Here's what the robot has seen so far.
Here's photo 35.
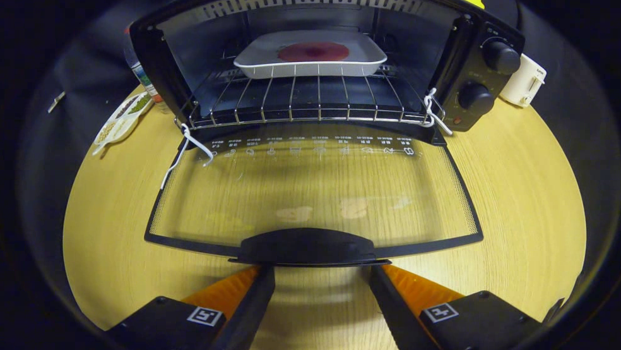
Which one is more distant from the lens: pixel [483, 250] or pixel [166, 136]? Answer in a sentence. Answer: Out of pixel [483, 250] and pixel [166, 136], the one further from the camera is pixel [166, 136].
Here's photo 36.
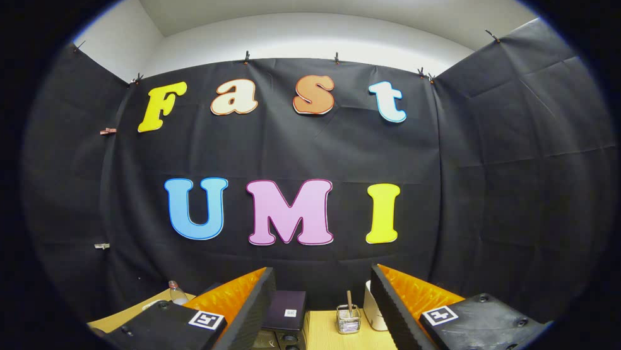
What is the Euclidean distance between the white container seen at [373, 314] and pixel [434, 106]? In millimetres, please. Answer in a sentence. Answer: The estimated distance from pixel [434, 106] to the white container seen at [373, 314] is 1245 mm.
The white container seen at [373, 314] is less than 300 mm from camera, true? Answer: Nope.
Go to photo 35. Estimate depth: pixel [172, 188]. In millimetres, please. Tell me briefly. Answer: The picture puts pixel [172, 188] at a depth of 198 mm.
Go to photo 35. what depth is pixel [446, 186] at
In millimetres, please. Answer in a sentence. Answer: The estimated depth of pixel [446, 186] from the camera is 173 mm.
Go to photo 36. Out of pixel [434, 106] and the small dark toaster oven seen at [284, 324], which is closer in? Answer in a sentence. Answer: Of pixel [434, 106] and the small dark toaster oven seen at [284, 324], the shallower in depth is the small dark toaster oven seen at [284, 324].
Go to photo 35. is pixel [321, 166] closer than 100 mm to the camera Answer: Nope.
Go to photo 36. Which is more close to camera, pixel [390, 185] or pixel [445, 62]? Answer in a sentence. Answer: From the camera's viewpoint, the closer of pixel [390, 185] and pixel [445, 62] is pixel [390, 185].
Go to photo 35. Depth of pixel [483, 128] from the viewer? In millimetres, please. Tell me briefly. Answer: The picture puts pixel [483, 128] at a depth of 234 mm.
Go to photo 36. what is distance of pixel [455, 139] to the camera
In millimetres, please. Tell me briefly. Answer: Pixel [455, 139] has a depth from the camera of 870 mm.
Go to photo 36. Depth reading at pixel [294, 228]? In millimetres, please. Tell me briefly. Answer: The depth of pixel [294, 228] is 816 mm.
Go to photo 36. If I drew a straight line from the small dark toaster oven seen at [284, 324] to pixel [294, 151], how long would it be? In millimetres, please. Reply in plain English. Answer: Straight-line distance, the small dark toaster oven seen at [284, 324] to pixel [294, 151]: 740 mm.
